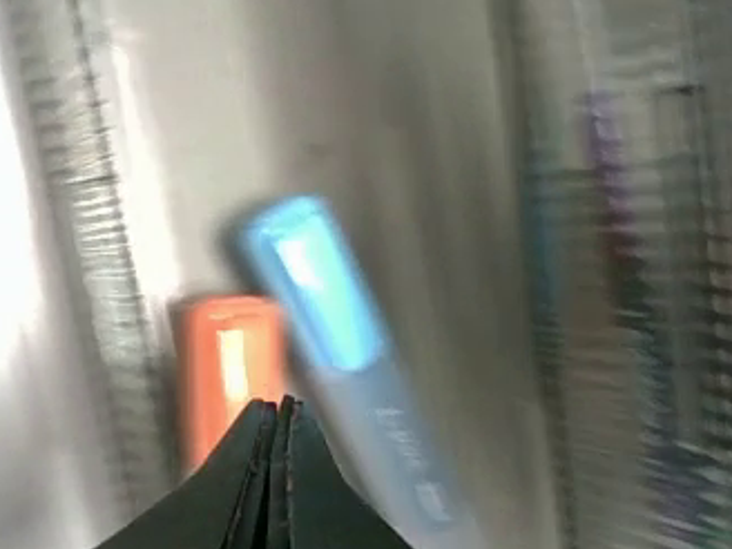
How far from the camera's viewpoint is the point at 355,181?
24.8 centimetres

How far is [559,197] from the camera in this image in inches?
7.84

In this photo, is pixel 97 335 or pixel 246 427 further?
pixel 97 335

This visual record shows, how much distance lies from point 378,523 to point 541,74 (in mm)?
132

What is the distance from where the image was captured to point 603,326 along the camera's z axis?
0.641 ft

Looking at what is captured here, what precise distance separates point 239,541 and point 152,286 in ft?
0.461

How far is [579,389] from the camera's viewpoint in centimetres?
20.5

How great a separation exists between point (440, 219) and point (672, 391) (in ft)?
0.330

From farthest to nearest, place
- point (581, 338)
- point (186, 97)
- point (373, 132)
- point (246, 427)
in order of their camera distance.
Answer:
1. point (373, 132)
2. point (186, 97)
3. point (581, 338)
4. point (246, 427)

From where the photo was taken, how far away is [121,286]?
213 mm

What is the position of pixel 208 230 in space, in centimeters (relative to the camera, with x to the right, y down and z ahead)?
(-4.1, -1.1, 22.5)

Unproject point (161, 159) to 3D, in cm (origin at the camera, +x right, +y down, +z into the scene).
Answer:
(-5.1, -2.9, 21.9)

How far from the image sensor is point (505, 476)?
0.904ft

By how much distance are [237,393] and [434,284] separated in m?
0.080

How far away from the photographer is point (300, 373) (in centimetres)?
23.6

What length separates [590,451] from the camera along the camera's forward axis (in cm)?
20.5

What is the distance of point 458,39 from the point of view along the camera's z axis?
267 millimetres

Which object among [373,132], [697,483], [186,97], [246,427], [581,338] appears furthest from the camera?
[373,132]

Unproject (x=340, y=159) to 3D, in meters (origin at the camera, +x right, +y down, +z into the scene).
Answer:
(-0.007, -0.032, 0.246)

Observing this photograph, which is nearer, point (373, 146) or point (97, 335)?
point (97, 335)

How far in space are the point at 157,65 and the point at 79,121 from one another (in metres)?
0.025

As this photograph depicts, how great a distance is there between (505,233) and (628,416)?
9.5cm

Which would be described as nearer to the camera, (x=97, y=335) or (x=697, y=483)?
(x=697, y=483)
